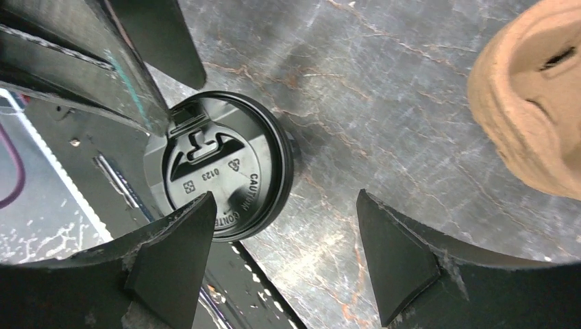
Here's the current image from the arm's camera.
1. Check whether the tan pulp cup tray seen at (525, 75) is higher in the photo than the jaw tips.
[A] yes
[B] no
A
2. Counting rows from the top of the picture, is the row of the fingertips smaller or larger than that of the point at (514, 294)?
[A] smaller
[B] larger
A
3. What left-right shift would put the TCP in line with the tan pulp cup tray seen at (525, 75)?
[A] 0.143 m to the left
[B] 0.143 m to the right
B
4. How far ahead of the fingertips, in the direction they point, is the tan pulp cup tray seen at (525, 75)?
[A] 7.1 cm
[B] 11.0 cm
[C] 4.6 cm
A
